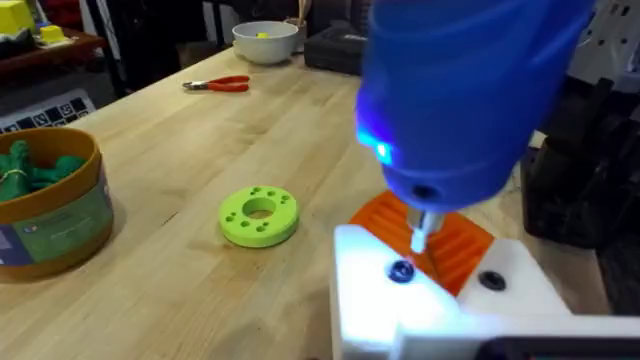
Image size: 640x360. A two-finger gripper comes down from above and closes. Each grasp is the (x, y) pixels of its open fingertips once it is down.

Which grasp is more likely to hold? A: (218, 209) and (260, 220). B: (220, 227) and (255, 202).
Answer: A

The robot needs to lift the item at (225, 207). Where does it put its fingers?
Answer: [[260, 217], [263, 261]]

